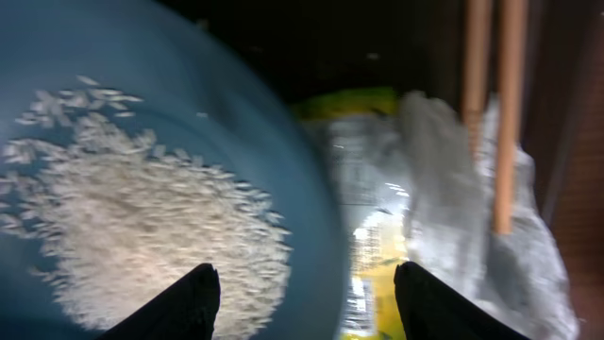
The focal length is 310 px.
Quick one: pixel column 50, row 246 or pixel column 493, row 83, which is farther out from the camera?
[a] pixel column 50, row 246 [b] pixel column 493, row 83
a
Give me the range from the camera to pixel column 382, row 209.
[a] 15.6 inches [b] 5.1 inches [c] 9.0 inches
b
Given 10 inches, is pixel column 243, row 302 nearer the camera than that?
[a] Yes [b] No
a
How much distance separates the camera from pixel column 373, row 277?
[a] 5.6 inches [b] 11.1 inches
a
